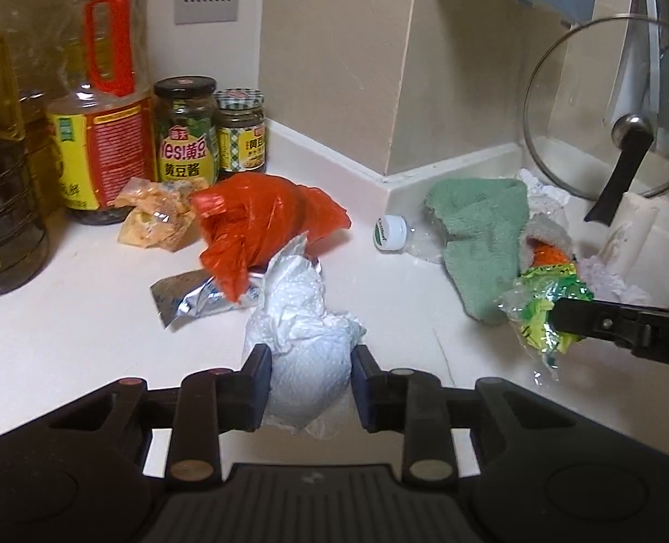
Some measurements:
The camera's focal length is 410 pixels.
Question: What's the range from the camera to the spot at (506, 258)? Give it in meters. Number only.
Answer: 0.329

Question: Check: the crumpled tissue near (306, 346) nearer than 0.09 m to camera?
Answer: No

Question: The spot at (15, 360) and the spot at (107, 135): how much farther off is the second one? Give it in meters. Number only.
Answer: 0.086

Question: For this image, determine the depth of the spot at (129, 488). Give it in meters. Number only.
Answer: 0.052

Question: Depth reading at the spot at (621, 394)? Give it in meters. Number only.
Answer: 0.266

Question: Report the depth value at the spot at (392, 438). Give it in meters. Number only.
Answer: 0.231

